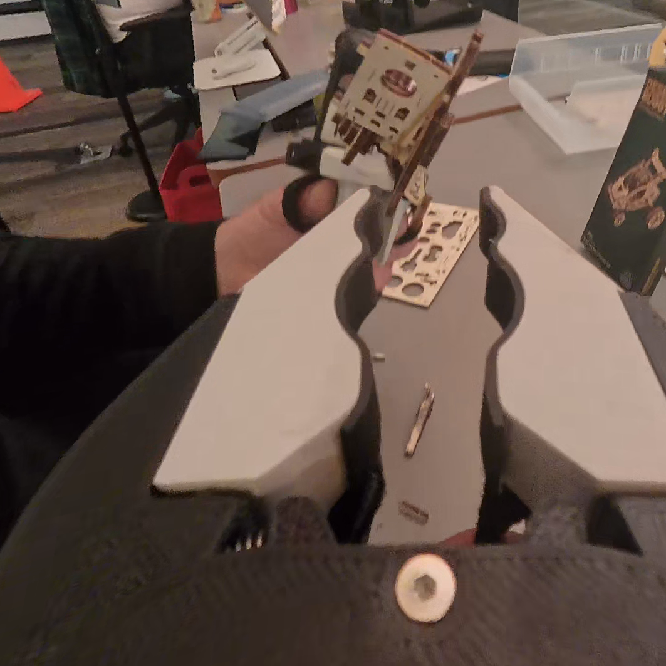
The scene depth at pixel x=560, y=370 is 7.5 centimeters.
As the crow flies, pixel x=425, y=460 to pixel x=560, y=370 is 29.8 centimeters.
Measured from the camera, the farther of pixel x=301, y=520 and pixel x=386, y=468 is pixel x=386, y=468.
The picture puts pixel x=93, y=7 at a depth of 158.0 centimeters.
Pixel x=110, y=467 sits 7.5 centimeters from the camera.
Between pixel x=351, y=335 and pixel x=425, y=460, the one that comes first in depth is pixel x=351, y=335.
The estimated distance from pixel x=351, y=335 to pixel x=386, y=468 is 29.0 centimeters.
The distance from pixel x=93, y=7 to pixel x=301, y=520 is 197.5 centimeters.
